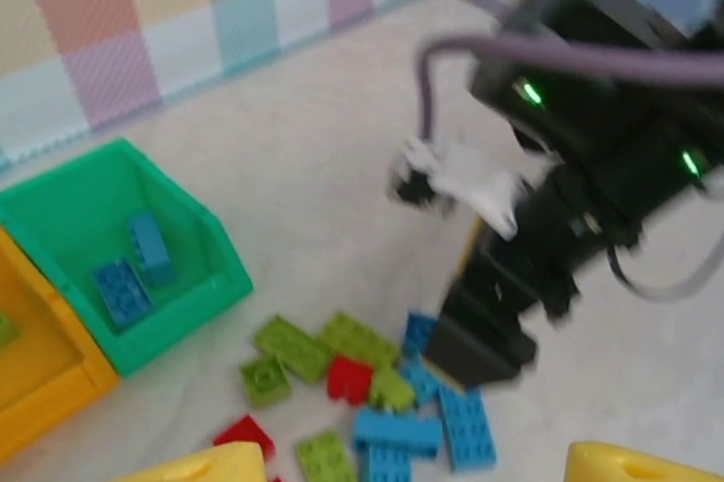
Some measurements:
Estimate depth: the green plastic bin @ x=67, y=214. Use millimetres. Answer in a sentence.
The camera is separated from the green plastic bin @ x=67, y=214 by 503 mm.
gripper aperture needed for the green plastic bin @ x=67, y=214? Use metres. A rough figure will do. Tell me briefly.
Edge to edge, the green plastic bin @ x=67, y=214 spans 0.12 m.
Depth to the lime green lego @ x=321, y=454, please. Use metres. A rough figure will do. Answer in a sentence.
The camera sees the lime green lego @ x=321, y=454 at a depth of 0.42 m.
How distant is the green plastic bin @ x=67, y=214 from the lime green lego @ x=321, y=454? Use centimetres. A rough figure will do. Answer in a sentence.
The Euclidean distance from the lime green lego @ x=321, y=454 to the green plastic bin @ x=67, y=214 measures 31 cm.
